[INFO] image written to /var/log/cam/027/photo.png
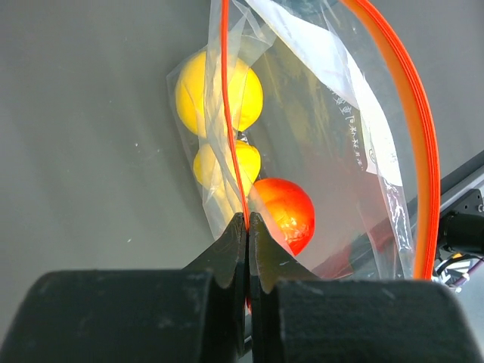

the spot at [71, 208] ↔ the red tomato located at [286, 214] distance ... 19.5 cm.
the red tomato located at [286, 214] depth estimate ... 27.2 cm.
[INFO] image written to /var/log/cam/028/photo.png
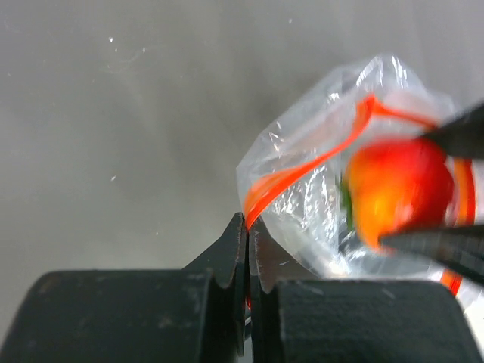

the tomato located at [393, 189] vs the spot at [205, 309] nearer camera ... The spot at [205, 309].
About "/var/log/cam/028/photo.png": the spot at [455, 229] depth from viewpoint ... 14.3 cm.
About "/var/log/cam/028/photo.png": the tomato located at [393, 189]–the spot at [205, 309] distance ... 16.1 cm.
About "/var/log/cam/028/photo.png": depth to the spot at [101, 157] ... 20.1 cm.
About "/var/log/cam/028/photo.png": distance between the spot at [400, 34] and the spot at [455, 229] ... 26.2 cm.
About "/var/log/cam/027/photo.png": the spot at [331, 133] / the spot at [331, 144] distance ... 1.6 cm.
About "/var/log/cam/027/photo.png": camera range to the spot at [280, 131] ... 35.3 cm.
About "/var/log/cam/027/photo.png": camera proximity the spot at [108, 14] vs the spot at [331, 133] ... The spot at [108, 14].
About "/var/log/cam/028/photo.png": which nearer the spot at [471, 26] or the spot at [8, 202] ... The spot at [8, 202].
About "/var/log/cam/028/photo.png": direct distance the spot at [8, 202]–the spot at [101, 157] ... 6.0 cm.
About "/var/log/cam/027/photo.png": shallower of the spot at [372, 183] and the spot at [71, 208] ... The spot at [71, 208].
